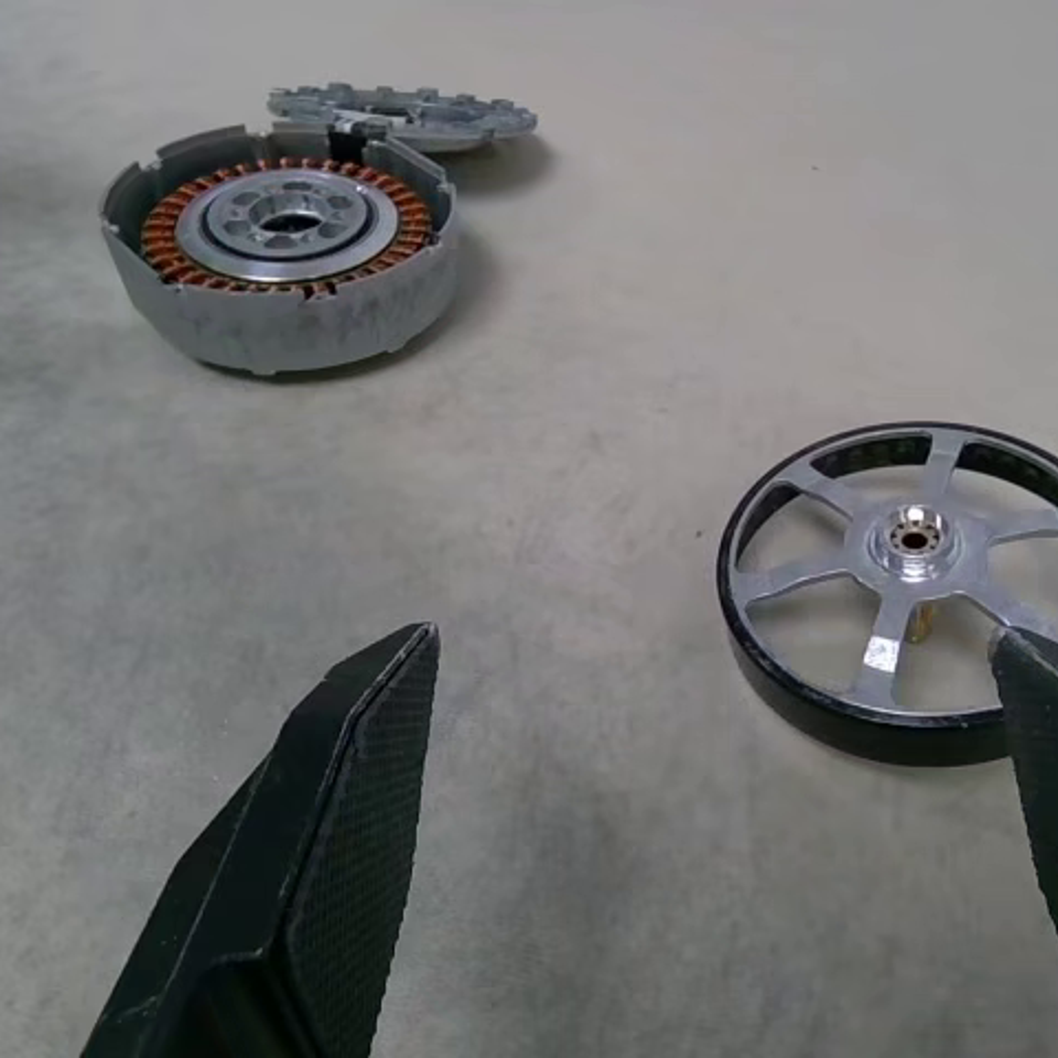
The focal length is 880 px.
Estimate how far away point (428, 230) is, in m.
0.25
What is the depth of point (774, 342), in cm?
26.9
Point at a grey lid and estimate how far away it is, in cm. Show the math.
Pixel: (424, 120)
Opposite edges: (269, 96), (519, 134)
Size in the image = √((519 - 269)² + (134 - 96)²) = 253 px
True size ≈ 8.8 cm
Distance from the camera = focal length · true size / size in the image = 880 · 8.8 / 253 = 30.6 cm
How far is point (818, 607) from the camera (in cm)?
18.8
